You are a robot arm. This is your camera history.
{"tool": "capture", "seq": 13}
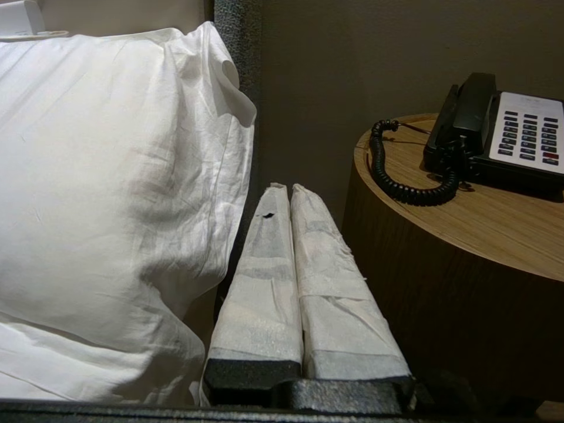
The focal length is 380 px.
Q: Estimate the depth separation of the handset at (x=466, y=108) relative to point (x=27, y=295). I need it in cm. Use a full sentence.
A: Behind point (x=27, y=295), at a greater camera distance, sits the handset at (x=466, y=108), by 23.6 cm.
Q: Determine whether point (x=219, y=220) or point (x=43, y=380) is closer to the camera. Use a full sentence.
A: Weighing point (x=219, y=220) against point (x=43, y=380) for camera distance, the nearer is point (x=43, y=380).
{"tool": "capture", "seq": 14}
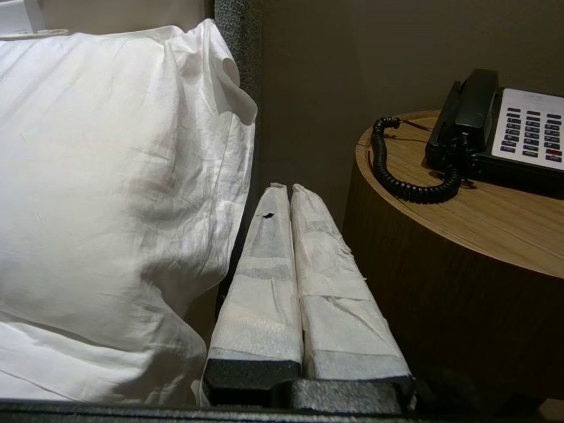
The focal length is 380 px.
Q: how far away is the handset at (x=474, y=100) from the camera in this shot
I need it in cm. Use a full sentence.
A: In camera coordinates, the handset at (x=474, y=100) has a depth of 51.4 cm.
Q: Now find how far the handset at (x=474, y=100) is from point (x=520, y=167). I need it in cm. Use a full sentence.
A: Point (x=520, y=167) and the handset at (x=474, y=100) are 10.9 cm apart.
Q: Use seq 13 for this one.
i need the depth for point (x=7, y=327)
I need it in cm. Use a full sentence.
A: The scene depth at point (x=7, y=327) is 27.8 cm.
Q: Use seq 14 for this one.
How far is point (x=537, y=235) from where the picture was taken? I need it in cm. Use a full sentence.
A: The z-distance from the camera to point (x=537, y=235) is 40.1 cm.
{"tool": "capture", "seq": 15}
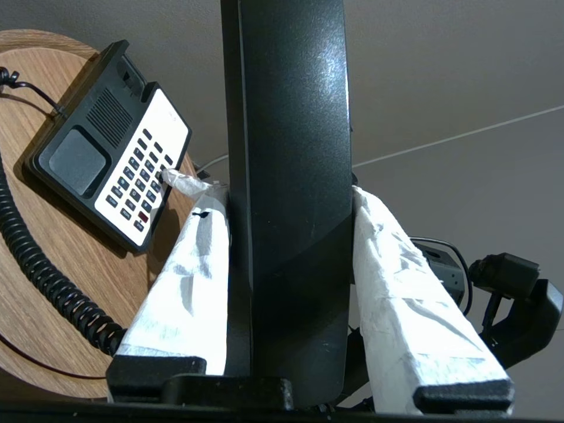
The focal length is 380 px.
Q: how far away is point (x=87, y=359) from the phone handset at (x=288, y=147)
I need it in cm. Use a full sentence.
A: The distance of the phone handset at (x=288, y=147) from point (x=87, y=359) is about 37.6 cm.
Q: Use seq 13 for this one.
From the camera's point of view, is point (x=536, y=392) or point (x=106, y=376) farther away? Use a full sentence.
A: Comparing point (x=106, y=376) with point (x=536, y=392), the object at greater depth is point (x=536, y=392).
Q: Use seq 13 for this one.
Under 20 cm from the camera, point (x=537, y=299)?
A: no
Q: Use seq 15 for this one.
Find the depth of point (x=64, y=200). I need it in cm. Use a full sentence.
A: Looking through the camera, point (x=64, y=200) is about 38.6 cm away.
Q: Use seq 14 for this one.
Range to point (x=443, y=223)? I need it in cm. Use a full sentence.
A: Point (x=443, y=223) has a depth from the camera of 41.1 cm.
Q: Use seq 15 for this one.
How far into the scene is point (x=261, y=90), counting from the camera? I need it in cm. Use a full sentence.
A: The distance between the lens and point (x=261, y=90) is 9.6 cm.
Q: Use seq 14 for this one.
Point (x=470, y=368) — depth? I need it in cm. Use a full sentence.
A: Point (x=470, y=368) sits 45.0 cm from the camera.
